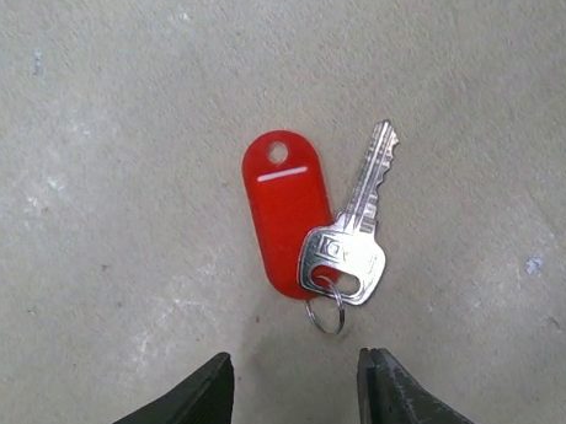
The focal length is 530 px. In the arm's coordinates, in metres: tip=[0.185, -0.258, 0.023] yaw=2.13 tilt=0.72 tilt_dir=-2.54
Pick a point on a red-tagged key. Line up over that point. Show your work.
Red-tagged key: pixel (286, 188)
Going straight down, the gripper lands at: (306, 345)
Error right in the picture ≈ -0.006 m
Error up in the picture ≈ 0.046 m
Picture right, in the arm's axes = (cos(yaw), sin(yaw)) = (cos(2.13), sin(2.13)) = (-0.531, 0.848)
Picture up, in the arm's axes = (-sin(yaw), cos(yaw)) = (-0.848, -0.531)
Move = error right × picture right + error up × picture up = -0.006 × (-0.531, 0.848) + 0.046 × (-0.848, -0.531) = (-0.036, -0.030) m
Target = tip + move = (0.185, -0.258) + (-0.036, -0.030) = (0.149, -0.288) m
Distance to move = √((-0.036)² + (-0.030)²) = 0.047 m
Lined up before the move (within 0.02 m)? 0.047 ≥ 0.02, so no
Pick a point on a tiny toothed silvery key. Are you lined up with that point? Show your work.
Tiny toothed silvery key: pixel (340, 247)
Going straight down, the gripper lands at: (306, 345)
Error right in the picture ≈ 0.009 m
Error up in the picture ≈ 0.030 m
Picture right, in the arm's axes = (cos(yaw), sin(yaw)) = (cos(2.13), sin(2.13)) = (-0.531, 0.848)
Picture up, in the arm's axes = (-sin(yaw), cos(yaw)) = (-0.848, -0.531)
Move = error right × picture right + error up × picture up = 0.009 × (-0.531, 0.848) + 0.030 × (-0.848, -0.531) = (-0.030, -0.008) m
Target = tip + move = (0.185, -0.258) + (-0.030, -0.008) = (0.155, -0.266) m
Distance to move = √((-0.030)² + (-0.008)²) = 0.031 m
Lined up (within 0.02 m)? 0.031 ≥ 0.02, so no
